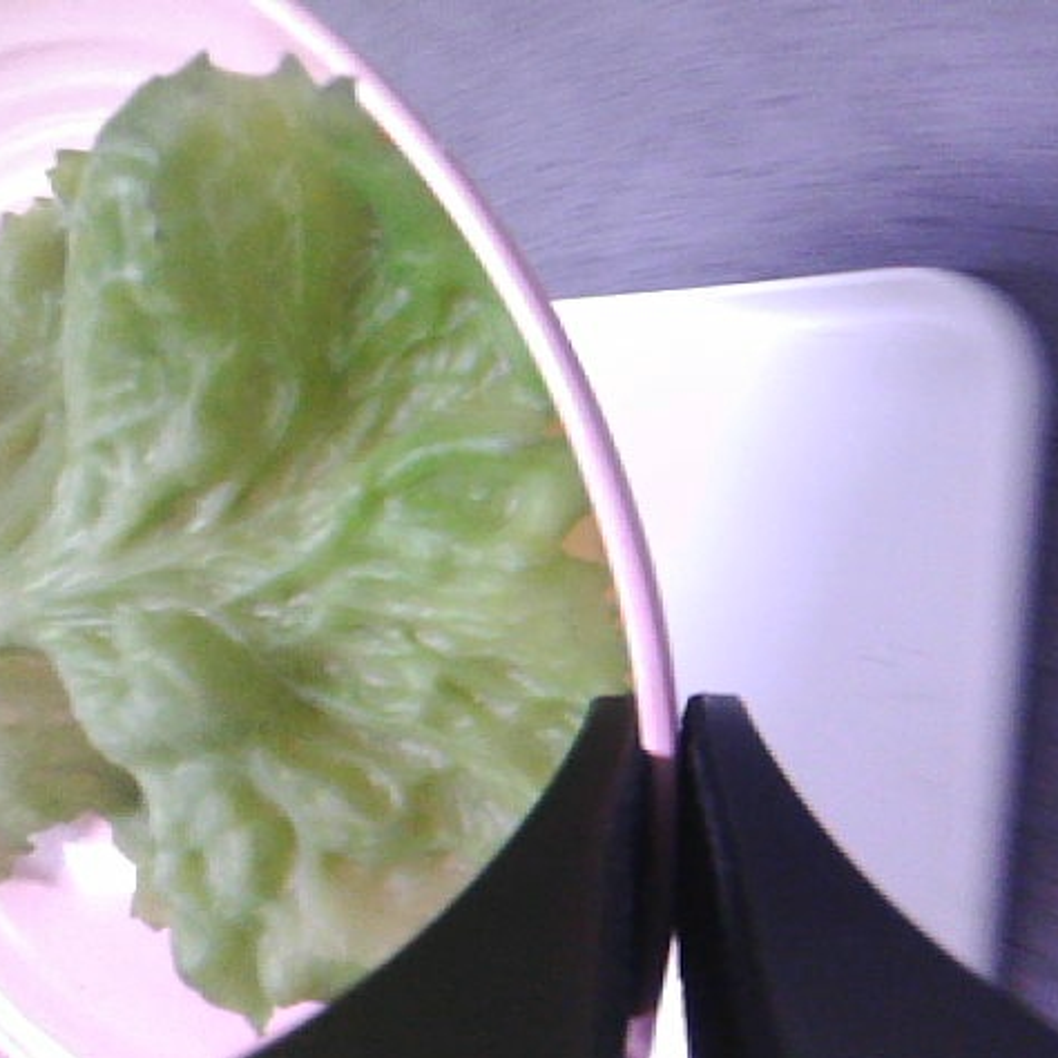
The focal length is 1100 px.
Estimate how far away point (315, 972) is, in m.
0.144
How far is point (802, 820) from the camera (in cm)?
9.0
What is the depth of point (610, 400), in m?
0.351
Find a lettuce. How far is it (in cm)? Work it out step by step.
Location: (284, 626)
Opposite edges: (291, 63), (291, 1001)
Size in pixels = 1001 - 63 = 938 px
True size ≈ 12.0 cm
Depth = focal length × true size / size in pixels = 1100 × 12.0 / 938 = 14.1 cm
